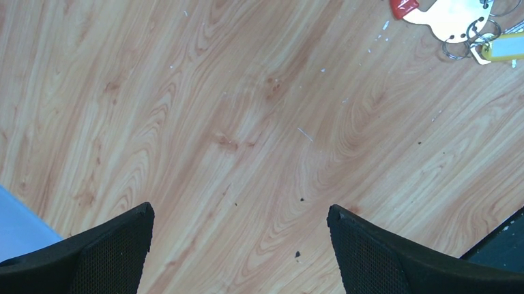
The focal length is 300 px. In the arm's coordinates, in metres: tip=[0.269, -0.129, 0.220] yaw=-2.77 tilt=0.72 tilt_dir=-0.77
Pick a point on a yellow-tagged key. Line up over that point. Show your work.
Yellow-tagged key: pixel (503, 49)
Spot straight below the gripper: (302, 144)
Gap right in the image ≈ 0.171 m
Gap up in the image ≈ 0.098 m
Image right, in the arm's axes = (cos(yaw), sin(yaw)) = (cos(-2.77), sin(-2.77)) = (-0.932, -0.363)
Image up, in the arm's axes = (-sin(yaw), cos(yaw)) = (0.363, -0.932)
Move = gap right × image right + gap up × image up = 0.171 × (-0.932, -0.363) + 0.098 × (0.363, -0.932) = (-0.124, -0.153) m
Target = tip + move = (0.269, -0.129) + (-0.124, -0.153) = (0.145, -0.282) m
Distance to move = √((-0.124)² + (-0.153)²) = 0.197 m
Lined up before moving (within 0.02 m)? 0.197 ≥ 0.02, so no
